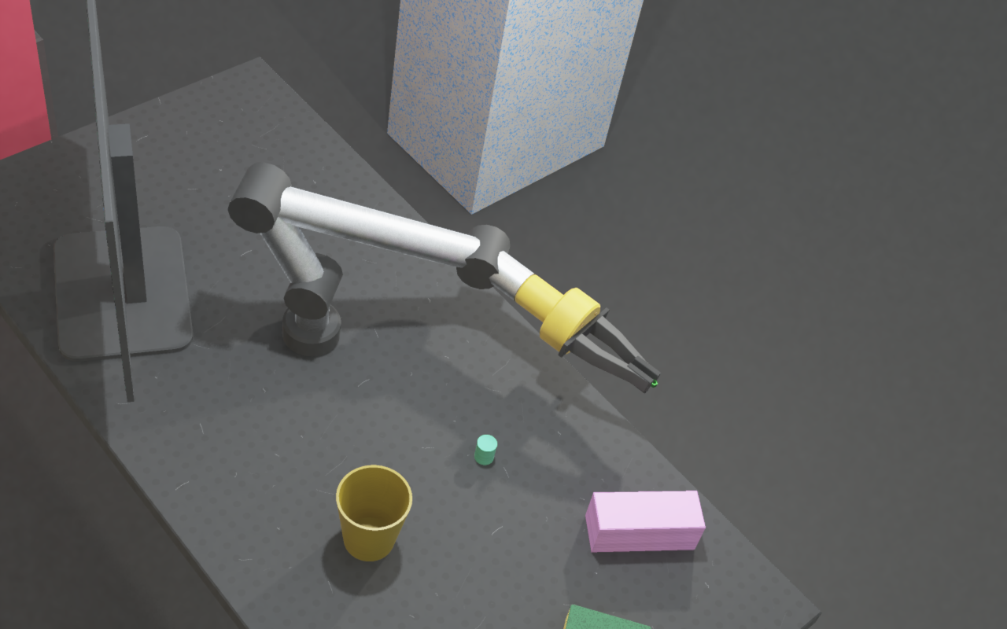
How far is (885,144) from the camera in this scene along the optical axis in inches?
126.38

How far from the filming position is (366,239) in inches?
66.38

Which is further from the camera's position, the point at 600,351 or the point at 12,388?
the point at 12,388

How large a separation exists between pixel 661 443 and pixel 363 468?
1.09 meters

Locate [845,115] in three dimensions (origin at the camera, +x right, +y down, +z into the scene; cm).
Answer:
(82.9, -48.2, 325.7)

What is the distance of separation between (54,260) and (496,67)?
3.380ft

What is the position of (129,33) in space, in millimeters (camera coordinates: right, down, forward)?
(-859, -646, 3082)

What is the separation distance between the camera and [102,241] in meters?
1.85

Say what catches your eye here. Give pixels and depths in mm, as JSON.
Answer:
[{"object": "cylinder", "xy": [485, 450], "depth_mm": 1690}, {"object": "monitor", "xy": [90, 265], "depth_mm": 1817}]

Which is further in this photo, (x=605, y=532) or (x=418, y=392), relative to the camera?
(x=418, y=392)

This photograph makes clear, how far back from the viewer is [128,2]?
315.0cm

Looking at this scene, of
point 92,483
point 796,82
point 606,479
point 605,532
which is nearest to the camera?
point 605,532

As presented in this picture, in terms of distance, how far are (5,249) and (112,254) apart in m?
0.52

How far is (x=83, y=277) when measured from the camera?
1.80m

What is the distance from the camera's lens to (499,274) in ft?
5.76

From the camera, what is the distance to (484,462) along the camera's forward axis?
5.606 ft

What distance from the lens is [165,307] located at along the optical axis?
1.79 meters

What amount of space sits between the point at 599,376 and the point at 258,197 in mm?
1179
